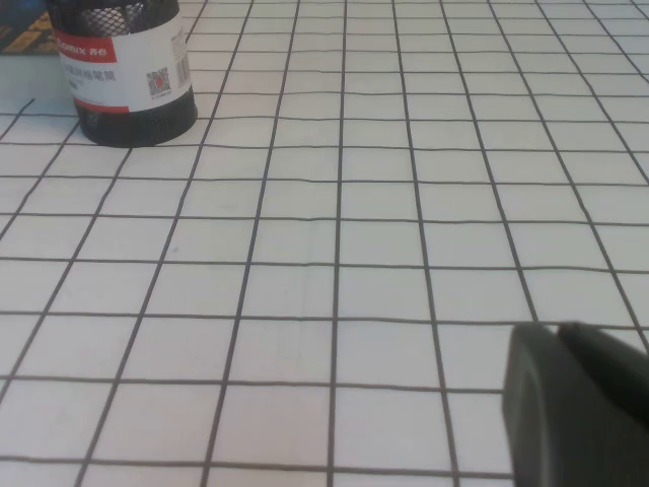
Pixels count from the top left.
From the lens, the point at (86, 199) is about 37.6 cm away.
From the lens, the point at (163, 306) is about 30.5 cm away.
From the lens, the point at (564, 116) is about 43.6 cm away.
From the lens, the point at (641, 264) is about 32.0 cm away.
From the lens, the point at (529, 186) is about 37.4 cm away.
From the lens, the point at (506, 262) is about 32.3 cm away.
